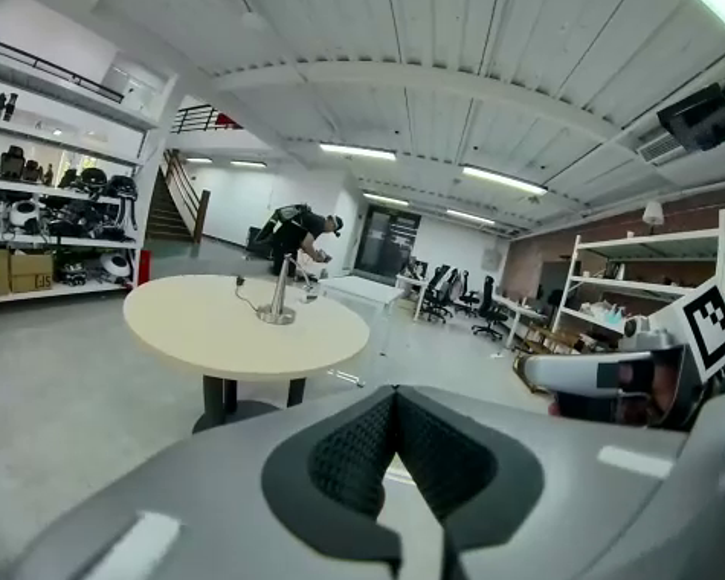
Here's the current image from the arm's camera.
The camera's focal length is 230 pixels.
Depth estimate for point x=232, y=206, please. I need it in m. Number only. 5.33
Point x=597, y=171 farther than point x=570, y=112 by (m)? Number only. 0.64
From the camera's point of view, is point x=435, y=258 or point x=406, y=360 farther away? point x=435, y=258
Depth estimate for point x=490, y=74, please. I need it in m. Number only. 1.33
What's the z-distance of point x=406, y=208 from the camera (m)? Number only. 5.03
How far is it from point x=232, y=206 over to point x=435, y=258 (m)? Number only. 5.17
